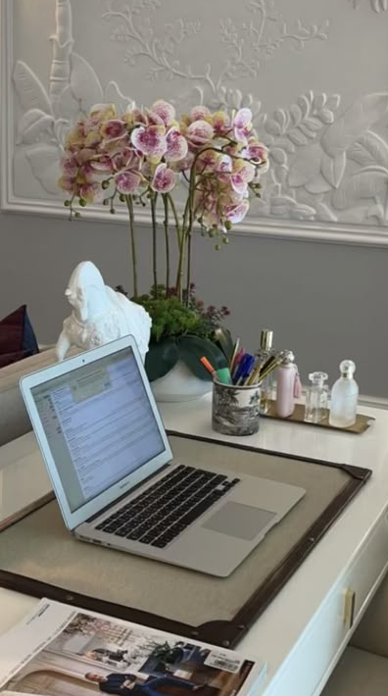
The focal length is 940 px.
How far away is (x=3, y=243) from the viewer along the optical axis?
4491 mm

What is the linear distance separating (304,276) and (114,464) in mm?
2594

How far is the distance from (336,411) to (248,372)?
196 millimetres

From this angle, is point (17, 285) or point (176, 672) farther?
point (17, 285)

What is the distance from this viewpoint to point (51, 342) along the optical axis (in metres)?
4.47

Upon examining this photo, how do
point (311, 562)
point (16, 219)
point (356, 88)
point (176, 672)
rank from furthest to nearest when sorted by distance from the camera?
point (16, 219) > point (356, 88) > point (311, 562) > point (176, 672)

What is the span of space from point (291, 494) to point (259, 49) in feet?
8.88

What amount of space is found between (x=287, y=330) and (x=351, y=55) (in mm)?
1130

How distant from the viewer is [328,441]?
1737mm

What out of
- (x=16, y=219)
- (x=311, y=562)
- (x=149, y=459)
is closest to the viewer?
(x=311, y=562)

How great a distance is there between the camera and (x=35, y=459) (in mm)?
1604

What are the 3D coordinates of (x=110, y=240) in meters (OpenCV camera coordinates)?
(-0.38, -0.49, 4.24)

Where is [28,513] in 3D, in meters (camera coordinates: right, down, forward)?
(-0.24, 0.24, 1.37)

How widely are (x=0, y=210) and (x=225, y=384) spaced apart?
9.75 ft

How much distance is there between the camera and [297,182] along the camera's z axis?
12.5 feet

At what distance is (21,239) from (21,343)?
2.22 metres

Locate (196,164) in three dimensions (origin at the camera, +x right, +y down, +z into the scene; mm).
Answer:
(4, -365, 1865)

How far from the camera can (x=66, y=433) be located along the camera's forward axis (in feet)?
4.39

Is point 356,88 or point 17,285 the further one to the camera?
point 17,285

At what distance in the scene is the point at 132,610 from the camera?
1.11 metres

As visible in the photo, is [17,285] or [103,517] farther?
[17,285]

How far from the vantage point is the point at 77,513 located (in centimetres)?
131

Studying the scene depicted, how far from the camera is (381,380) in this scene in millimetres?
3874
